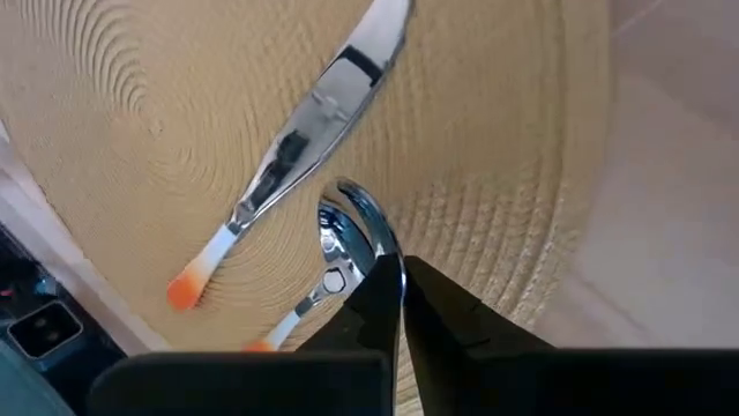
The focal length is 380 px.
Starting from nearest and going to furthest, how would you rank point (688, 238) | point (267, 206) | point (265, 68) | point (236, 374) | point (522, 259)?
point (236, 374)
point (688, 238)
point (522, 259)
point (265, 68)
point (267, 206)

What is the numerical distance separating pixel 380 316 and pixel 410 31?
0.081 metres

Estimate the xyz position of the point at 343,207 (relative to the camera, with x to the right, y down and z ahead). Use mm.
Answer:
(-9, -1, 136)

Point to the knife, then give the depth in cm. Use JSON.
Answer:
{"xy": [312, 127], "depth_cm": 13.7}

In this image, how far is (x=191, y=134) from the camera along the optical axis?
17.3cm

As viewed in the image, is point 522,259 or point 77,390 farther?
point 77,390

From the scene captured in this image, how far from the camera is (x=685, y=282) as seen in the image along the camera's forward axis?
0.322 feet

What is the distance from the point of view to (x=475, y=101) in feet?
0.349

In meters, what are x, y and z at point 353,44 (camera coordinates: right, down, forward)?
(-0.004, -0.052, 0.118)

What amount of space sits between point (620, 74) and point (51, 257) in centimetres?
44.8

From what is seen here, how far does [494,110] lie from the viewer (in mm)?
105

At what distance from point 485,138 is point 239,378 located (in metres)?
0.094

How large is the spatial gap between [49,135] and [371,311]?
28.2cm

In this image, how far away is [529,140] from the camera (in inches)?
4.08

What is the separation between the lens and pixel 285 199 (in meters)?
0.158

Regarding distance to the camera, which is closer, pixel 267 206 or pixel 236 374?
pixel 236 374

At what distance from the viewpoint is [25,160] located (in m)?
0.284

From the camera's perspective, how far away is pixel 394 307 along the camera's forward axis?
74 mm
